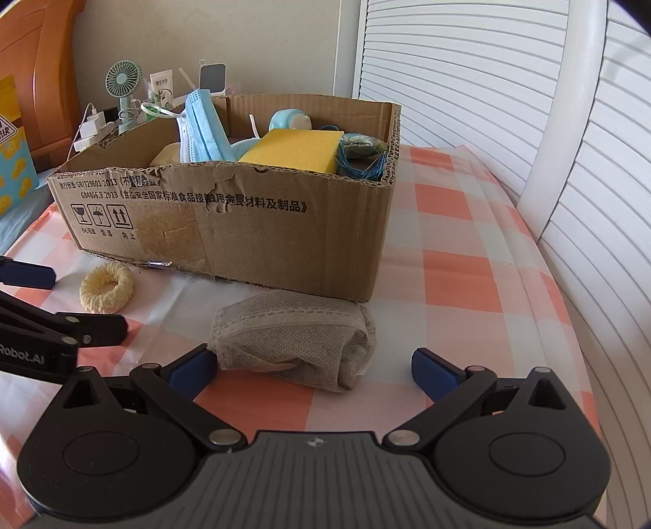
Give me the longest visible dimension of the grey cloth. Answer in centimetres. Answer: 8
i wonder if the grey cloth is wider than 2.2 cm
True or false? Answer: True.
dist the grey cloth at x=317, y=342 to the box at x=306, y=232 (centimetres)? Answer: 5
